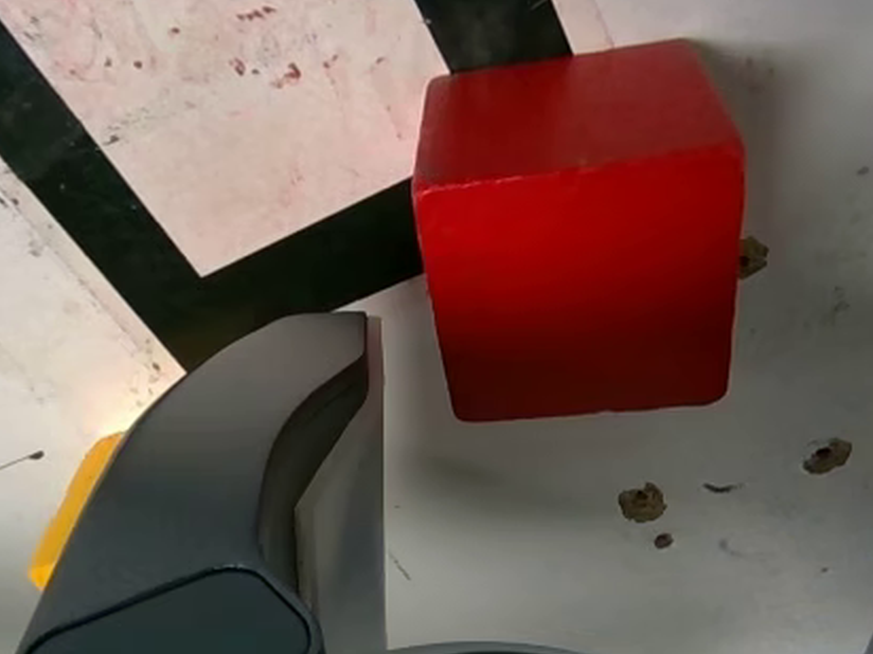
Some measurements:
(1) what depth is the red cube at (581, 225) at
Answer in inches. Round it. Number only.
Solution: 4
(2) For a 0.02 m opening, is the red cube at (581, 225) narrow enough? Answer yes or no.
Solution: No
